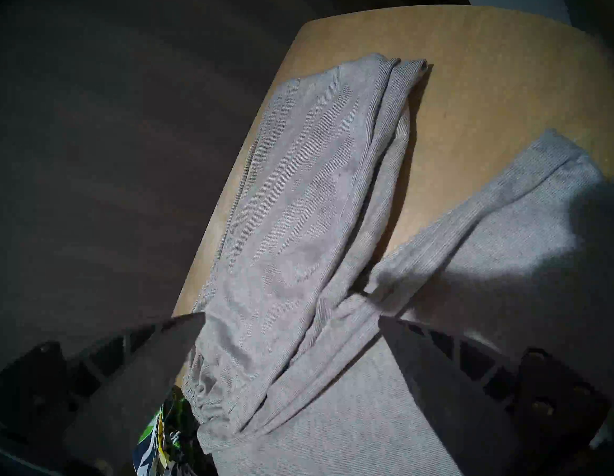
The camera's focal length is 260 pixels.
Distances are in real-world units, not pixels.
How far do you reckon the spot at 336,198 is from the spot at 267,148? roughly 6.1 in
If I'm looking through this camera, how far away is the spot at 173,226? roughly 37.4 in
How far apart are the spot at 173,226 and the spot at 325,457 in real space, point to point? roughly 37.7 in
